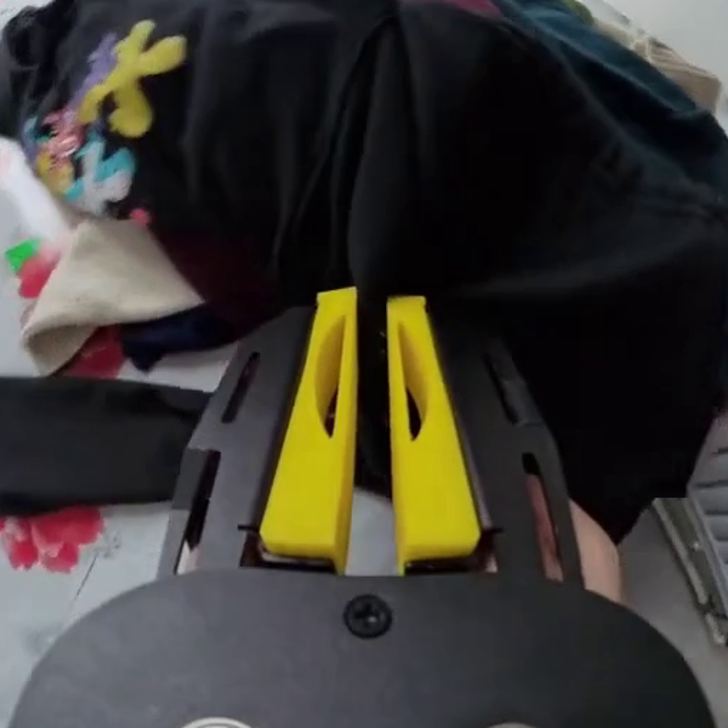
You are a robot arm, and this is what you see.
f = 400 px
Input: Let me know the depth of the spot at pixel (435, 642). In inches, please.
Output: 2 in from the camera.
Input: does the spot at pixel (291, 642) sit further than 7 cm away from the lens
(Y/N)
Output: N
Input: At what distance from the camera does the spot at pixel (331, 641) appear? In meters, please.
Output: Around 0.05 m.
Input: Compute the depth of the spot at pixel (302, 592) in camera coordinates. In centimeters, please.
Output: Estimated at 5 cm.
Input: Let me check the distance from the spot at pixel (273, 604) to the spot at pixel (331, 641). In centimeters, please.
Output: It comes to 1 cm.
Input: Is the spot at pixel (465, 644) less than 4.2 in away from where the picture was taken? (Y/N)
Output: Y
